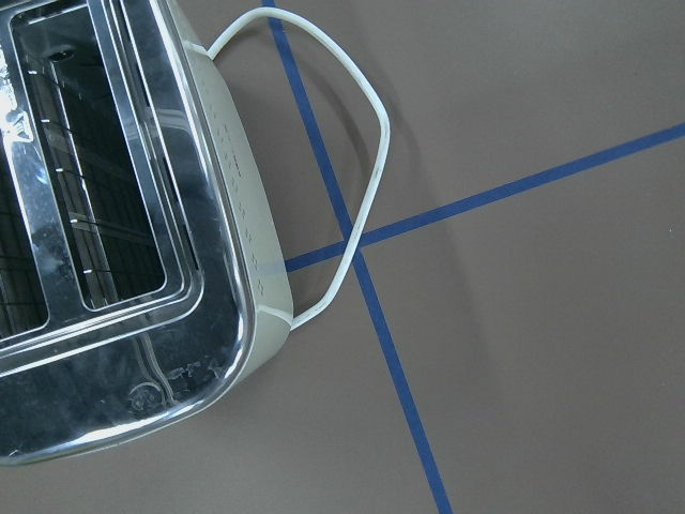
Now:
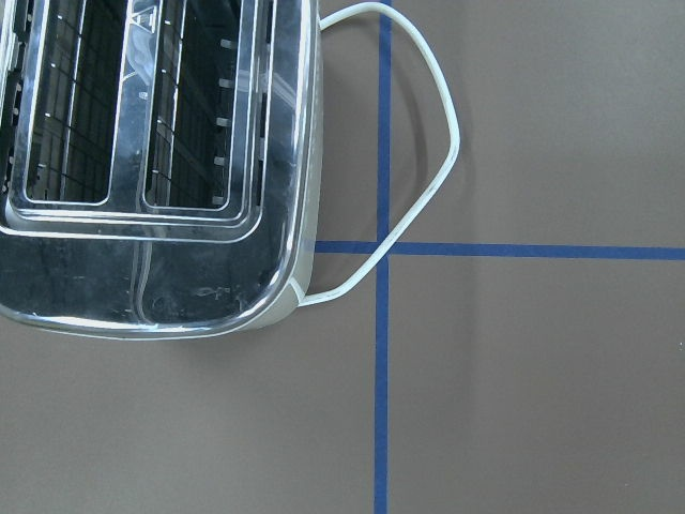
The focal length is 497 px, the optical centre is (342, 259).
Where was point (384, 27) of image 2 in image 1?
[276, 29]
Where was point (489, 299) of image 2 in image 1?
[471, 255]
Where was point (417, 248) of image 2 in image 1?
[386, 232]
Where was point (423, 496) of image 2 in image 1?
[475, 464]
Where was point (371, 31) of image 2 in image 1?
[265, 37]
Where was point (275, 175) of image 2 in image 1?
[203, 235]
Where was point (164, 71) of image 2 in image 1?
[60, 169]
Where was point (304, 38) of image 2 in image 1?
[182, 87]
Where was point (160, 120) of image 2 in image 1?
[75, 219]
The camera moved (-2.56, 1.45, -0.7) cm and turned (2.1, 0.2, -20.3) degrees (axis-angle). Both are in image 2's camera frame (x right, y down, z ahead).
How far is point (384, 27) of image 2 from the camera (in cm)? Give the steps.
In image 1: (276, 29)
Lens distortion: small
With the camera's turn undone = (276, 29) rotated by (-2.1, -0.2, 20.3) degrees = (355, 42)
Shift in x = 355 - 384 = -29 px
Pixels from centre = 355 - 342 = 13 px
Depth = (focal length * move right - pixels from centre * move ahead) / shift = (497 * (-2.56) - 13 * (-0.7)) / (-29) = (-1272.32 - (-9.1)) / (-29) = -1263.22 / (-29) = 43.6 cm
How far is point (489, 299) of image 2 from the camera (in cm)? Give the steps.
In image 1: (471, 255)
Lens distortion: small
With the camera's turn undone = (471, 255) rotated by (-2.1, -0.2, 20.3) degrees = (460, 318)
Shift in x = 460 - 489 = -29 px
Pixels from centre = 460 - 342 = 118 px
Depth = (focal length * move right - pixels from centre * move ahead) / shift = (497 * (-2.56) - 118 * (-0.7)) / (-29) = (-1272.32 - (-82.6)) / (-29) = -1189.72 / (-29) = 41.0 cm
